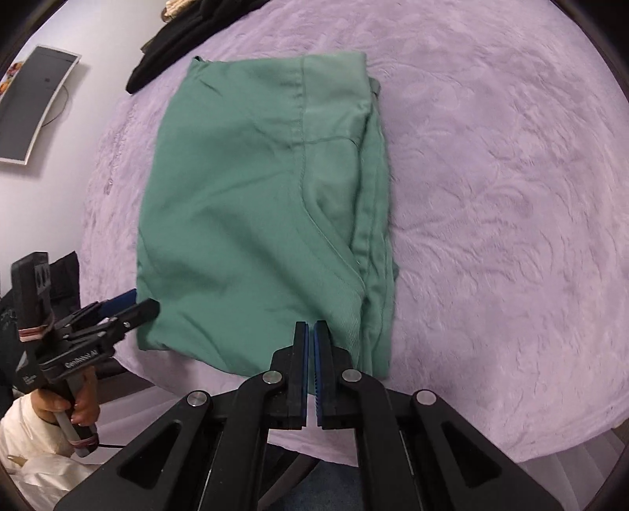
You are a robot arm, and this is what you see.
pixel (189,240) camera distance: 6.8 inches
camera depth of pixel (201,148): 7.1 inches
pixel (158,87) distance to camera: 11.9 inches
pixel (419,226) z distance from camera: 6.0 inches
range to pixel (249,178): 6.5 inches
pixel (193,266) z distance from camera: 6.7 inches
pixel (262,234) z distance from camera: 5.8 inches
